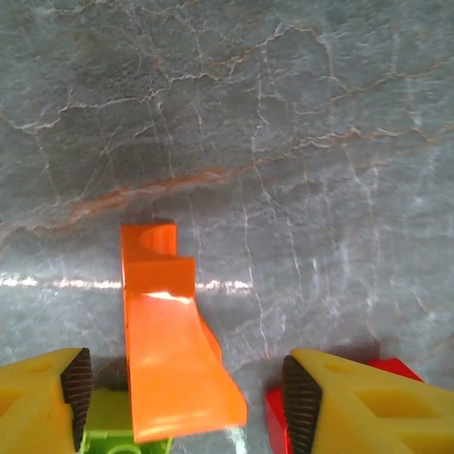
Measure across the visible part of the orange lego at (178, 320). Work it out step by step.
Actual span ~ 6.9 cm
Endpoints: (168, 223), (191, 433)
Span in the image = sqrt((191 - 168)**2 + (433 - 223)**2) = 211 px
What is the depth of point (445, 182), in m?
0.146
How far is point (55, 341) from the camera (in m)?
0.136
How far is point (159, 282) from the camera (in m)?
0.101
